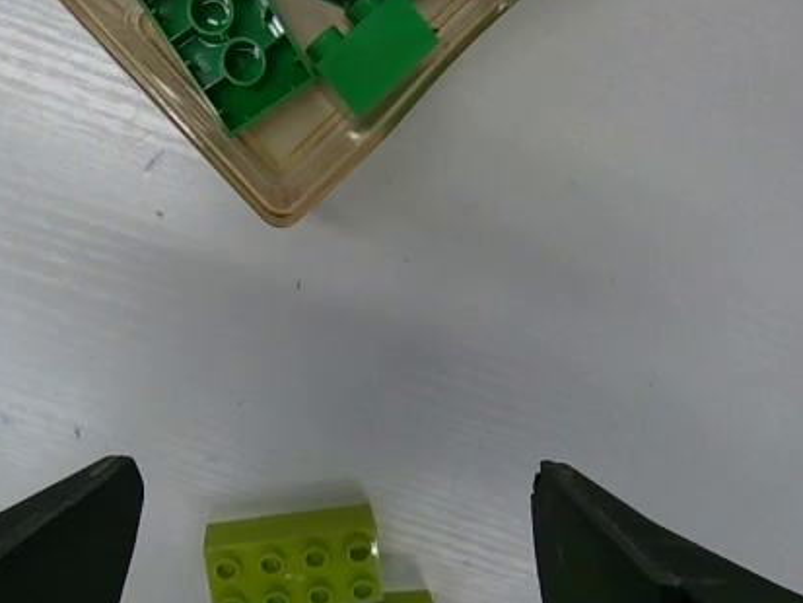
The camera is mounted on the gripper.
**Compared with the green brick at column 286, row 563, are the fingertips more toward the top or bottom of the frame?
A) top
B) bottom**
A

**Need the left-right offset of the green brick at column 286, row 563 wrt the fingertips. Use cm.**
1.9 centimetres left

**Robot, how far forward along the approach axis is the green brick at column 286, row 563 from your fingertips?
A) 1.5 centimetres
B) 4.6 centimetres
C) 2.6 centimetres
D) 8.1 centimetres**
B

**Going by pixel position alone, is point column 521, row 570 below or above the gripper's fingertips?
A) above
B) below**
B

